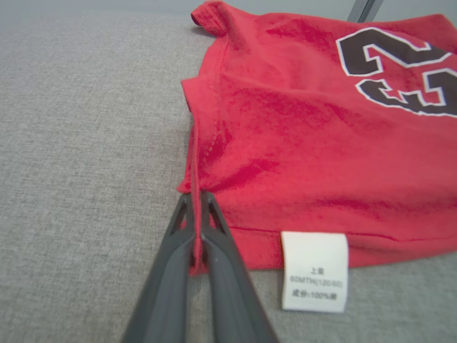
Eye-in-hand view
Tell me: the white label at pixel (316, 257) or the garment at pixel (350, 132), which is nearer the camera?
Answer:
I'd say the white label.
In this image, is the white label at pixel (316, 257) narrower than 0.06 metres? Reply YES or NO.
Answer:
YES
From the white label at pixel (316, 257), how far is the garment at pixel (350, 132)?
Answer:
85 millimetres or so.
